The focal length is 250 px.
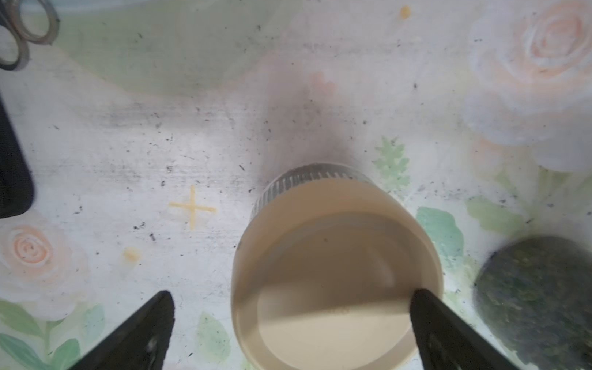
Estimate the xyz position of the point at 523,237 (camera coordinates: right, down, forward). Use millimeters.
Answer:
(152, 32, 166)

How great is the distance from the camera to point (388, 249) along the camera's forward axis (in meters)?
0.09

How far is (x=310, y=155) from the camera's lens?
156 mm

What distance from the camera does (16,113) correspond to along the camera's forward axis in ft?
0.53

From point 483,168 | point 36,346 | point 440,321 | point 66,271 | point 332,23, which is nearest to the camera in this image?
point 440,321

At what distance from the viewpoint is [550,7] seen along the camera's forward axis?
12.6cm

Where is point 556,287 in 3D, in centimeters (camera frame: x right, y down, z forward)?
(14.7, 5.4, 14.3)

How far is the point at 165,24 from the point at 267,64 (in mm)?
63

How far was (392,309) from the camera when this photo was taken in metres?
0.10

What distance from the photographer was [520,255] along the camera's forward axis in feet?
0.53

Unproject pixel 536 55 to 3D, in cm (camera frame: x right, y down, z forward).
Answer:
(13.5, -6.8, 13.3)

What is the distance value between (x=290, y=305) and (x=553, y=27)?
19.0cm

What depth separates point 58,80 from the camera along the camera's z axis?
0.501 feet

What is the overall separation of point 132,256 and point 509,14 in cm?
28.1

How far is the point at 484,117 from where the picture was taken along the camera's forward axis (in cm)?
14.4

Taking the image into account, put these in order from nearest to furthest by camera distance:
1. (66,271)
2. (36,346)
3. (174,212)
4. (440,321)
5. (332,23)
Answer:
(440,321), (332,23), (174,212), (66,271), (36,346)

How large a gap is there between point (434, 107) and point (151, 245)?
0.690 ft

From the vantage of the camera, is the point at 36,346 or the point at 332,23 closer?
the point at 332,23

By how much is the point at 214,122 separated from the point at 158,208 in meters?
0.07

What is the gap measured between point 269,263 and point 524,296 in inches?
6.34

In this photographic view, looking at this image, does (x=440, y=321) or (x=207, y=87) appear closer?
(x=440, y=321)

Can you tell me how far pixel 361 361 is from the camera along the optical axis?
10.2 centimetres

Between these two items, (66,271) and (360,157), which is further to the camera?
(66,271)
